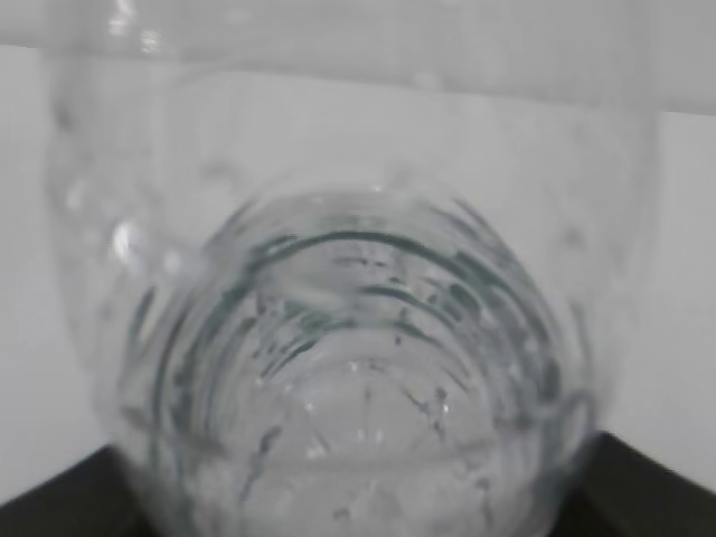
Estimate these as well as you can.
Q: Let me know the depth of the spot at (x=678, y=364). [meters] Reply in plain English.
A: The spot at (x=678, y=364) is at a depth of 0.235 meters.
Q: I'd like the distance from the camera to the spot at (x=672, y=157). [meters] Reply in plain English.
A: The camera is separated from the spot at (x=672, y=157) by 0.366 meters.
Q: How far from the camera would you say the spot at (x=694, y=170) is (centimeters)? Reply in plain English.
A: The spot at (x=694, y=170) lies at roughly 35.3 centimeters from the camera.
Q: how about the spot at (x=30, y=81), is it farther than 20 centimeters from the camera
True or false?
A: true
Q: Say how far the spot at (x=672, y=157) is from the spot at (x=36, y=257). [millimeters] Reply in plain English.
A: Measured point to point, the spot at (x=672, y=157) and the spot at (x=36, y=257) are 389 millimeters apart.
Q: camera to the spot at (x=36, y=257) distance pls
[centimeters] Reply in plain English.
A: Looking through the camera, the spot at (x=36, y=257) is about 28.9 centimeters away.
